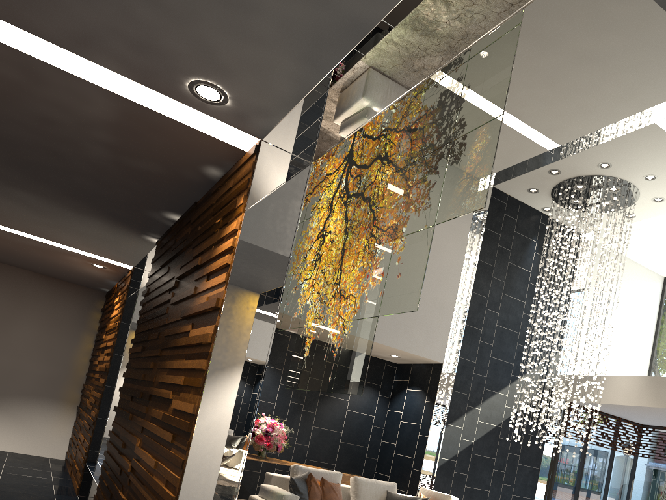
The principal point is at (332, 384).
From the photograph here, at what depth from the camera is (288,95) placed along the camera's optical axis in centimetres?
251

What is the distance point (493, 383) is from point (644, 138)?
4.13 meters

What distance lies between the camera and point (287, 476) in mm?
7055

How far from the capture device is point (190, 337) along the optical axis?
323 centimetres

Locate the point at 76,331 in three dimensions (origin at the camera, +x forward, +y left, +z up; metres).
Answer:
(9.06, 4.14, 0.87)

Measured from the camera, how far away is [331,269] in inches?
188

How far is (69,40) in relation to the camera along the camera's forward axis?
2.45 m

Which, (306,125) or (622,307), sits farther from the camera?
(622,307)

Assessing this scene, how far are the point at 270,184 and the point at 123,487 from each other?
97.0 inches

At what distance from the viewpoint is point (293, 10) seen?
198cm

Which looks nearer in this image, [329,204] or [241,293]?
[241,293]

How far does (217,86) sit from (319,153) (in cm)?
63

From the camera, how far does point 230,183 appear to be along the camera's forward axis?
10.7 feet

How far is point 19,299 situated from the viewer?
8.67 meters

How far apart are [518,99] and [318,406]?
209 inches

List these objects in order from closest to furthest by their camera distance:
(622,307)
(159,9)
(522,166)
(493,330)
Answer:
1. (159,9)
2. (522,166)
3. (493,330)
4. (622,307)

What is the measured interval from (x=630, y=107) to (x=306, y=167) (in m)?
5.69

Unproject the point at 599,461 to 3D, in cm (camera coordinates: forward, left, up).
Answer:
(1093, -521, -150)

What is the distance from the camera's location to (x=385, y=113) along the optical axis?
4556 mm

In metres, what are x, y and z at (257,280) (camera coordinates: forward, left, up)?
(2.98, 0.40, 0.56)

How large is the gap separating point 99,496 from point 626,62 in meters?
7.03

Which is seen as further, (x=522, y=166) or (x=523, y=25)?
(x=522, y=166)

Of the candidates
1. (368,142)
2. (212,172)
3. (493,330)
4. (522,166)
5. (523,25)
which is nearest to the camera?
(212,172)
